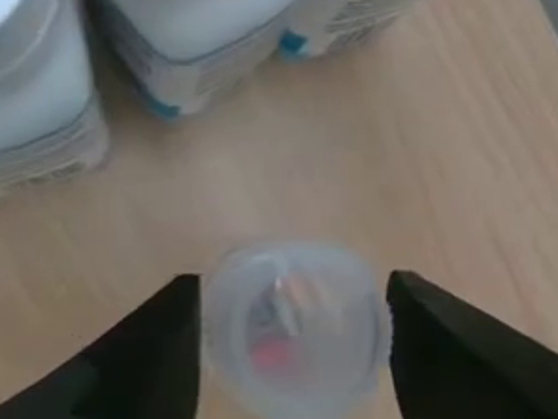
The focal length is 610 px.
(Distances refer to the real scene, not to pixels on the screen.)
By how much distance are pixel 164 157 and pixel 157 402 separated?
3.68 inches

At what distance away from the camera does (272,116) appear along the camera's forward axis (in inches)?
6.49

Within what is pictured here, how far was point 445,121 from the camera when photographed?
0.573 ft

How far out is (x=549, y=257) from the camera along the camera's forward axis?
0.580ft

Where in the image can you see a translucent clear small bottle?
[293,329]

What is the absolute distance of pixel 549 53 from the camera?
0.181 meters

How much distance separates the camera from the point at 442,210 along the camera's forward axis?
0.565 feet

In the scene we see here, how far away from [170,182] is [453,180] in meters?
0.078

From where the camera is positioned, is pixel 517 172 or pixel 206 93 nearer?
pixel 206 93

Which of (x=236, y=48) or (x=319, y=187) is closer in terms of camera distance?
(x=236, y=48)

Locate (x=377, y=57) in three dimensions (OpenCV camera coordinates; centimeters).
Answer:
(2.7, -4.2, 17.2)

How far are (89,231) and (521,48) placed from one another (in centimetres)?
13.2

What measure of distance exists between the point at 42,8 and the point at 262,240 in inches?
3.60

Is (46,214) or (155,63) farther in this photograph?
(46,214)

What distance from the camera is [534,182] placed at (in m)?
0.178

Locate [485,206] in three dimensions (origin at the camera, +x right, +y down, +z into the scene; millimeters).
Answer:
(57, -1, 175)

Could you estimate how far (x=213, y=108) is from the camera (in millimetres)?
162

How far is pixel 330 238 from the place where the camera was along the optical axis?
0.543 feet
